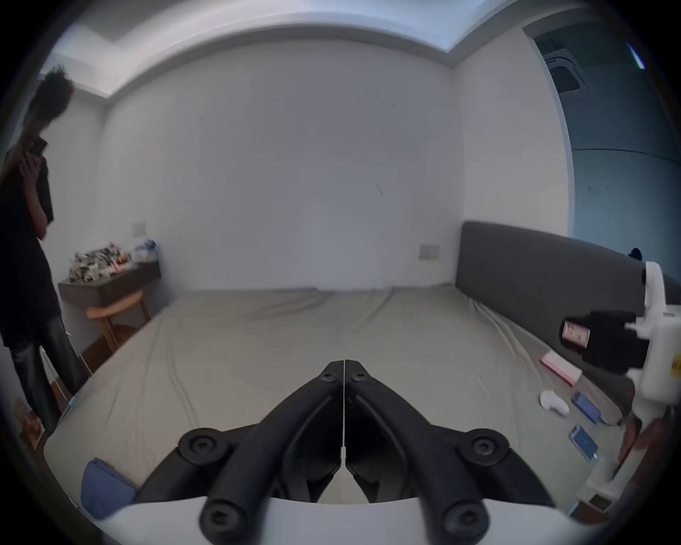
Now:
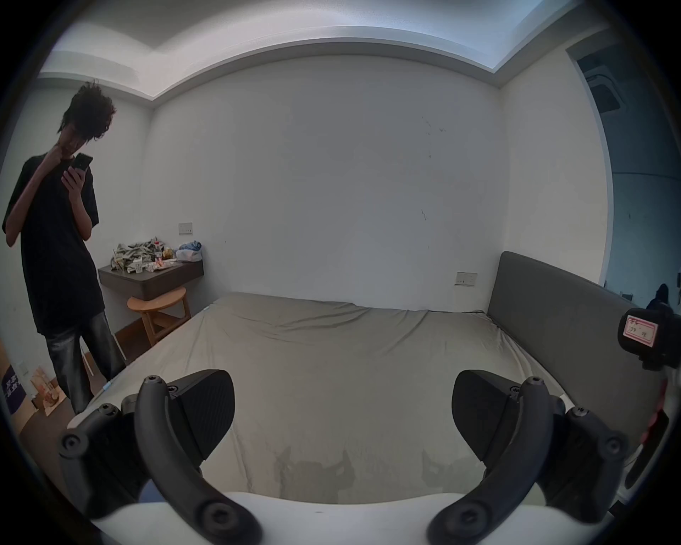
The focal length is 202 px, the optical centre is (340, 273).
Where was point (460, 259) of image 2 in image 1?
[421, 232]
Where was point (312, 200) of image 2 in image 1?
[265, 184]
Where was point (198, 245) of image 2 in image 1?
[152, 244]
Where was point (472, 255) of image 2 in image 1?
[434, 228]
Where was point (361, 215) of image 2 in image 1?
[316, 195]
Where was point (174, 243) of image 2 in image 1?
[129, 246]
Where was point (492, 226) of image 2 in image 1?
[450, 198]
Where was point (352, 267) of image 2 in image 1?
[310, 250]
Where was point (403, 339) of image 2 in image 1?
[372, 316]
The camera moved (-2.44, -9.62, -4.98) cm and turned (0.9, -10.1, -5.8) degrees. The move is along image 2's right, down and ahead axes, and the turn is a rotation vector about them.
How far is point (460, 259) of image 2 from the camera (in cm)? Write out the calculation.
In image 1: (421, 232)
Lens distortion: too large to triangulate
Depth by eye ≈ 124.4 cm
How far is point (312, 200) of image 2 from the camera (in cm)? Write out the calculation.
In image 1: (265, 184)
Lens distortion: too large to triangulate
Depth by eye ≈ 122.7 cm
